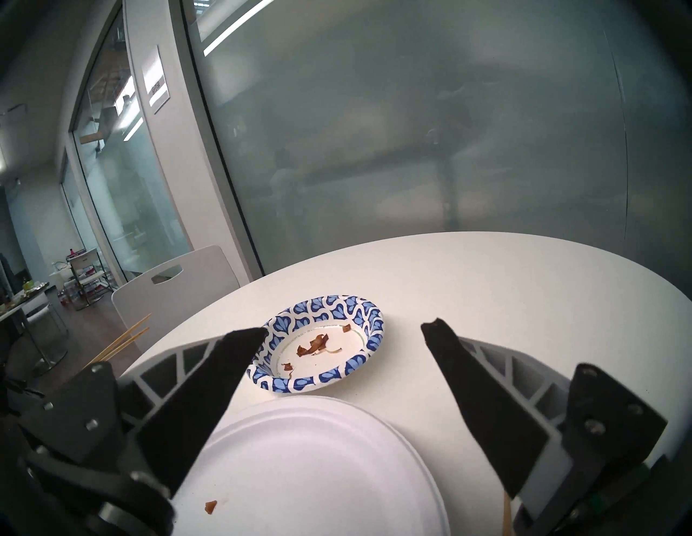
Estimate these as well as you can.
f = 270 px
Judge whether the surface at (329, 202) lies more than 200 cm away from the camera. No
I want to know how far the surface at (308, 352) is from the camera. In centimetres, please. 36.0 cm
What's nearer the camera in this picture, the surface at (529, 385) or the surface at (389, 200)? The surface at (529, 385)
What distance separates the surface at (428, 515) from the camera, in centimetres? 13.0 cm
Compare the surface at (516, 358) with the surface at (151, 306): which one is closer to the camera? The surface at (516, 358)
